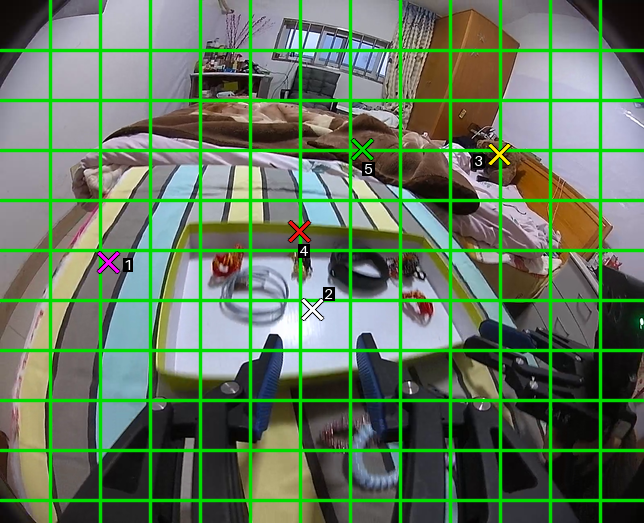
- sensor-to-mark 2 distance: 21.3 centimetres
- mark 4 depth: 25.0 centimetres
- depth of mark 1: 18.7 centimetres
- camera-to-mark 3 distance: 107.1 centimetres
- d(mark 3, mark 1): 175.5 centimetres
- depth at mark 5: 68.1 centimetres
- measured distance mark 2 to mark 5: 64.5 centimetres
